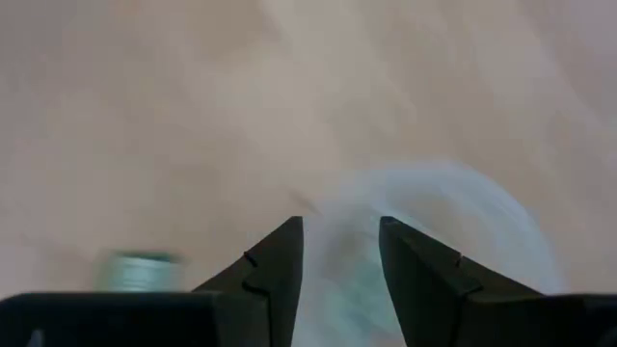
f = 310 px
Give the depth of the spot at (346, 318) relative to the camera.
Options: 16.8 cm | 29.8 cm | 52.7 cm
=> 16.8 cm
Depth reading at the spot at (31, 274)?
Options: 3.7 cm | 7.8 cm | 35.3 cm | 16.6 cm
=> 16.6 cm
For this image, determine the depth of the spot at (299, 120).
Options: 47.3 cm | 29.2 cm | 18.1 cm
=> 18.1 cm
